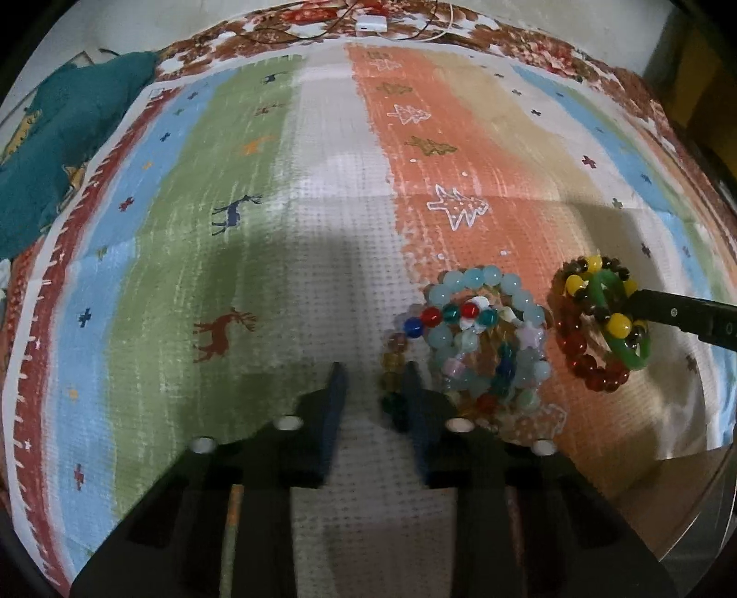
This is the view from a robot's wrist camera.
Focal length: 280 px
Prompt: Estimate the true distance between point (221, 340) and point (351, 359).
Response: 2.6in

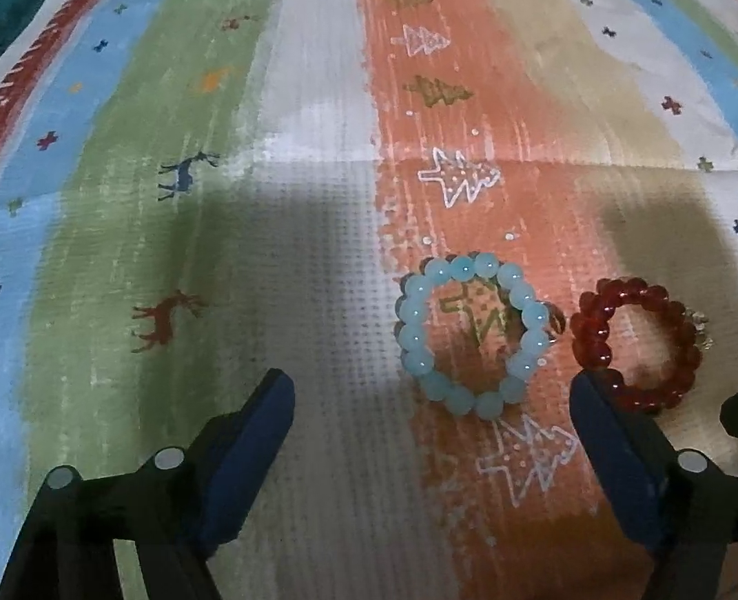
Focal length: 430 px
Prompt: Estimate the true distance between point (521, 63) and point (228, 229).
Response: 9.0in

